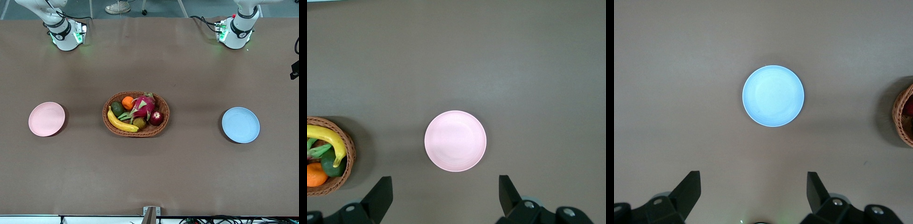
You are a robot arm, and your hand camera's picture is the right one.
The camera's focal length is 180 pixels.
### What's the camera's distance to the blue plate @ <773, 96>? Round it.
60cm

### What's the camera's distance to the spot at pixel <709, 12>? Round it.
56cm

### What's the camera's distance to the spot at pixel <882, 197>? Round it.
68cm

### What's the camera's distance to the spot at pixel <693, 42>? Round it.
58cm

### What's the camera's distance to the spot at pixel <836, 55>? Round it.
58cm

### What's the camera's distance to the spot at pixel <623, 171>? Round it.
67cm

